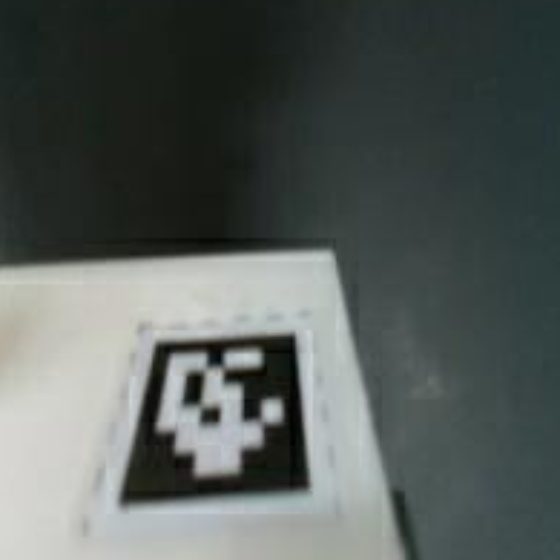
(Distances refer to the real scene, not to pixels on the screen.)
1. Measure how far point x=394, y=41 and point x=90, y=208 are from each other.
Approx. 8.8 cm.
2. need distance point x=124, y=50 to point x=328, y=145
Approx. 5.7 cm.
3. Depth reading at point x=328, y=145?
Approx. 12.8 cm.
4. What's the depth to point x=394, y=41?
Approx. 12.3 cm.
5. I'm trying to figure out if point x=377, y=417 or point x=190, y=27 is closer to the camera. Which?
Point x=190, y=27.
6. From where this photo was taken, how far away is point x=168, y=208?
Approx. 12.9 cm.
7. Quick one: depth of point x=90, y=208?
Approx. 12.8 cm.
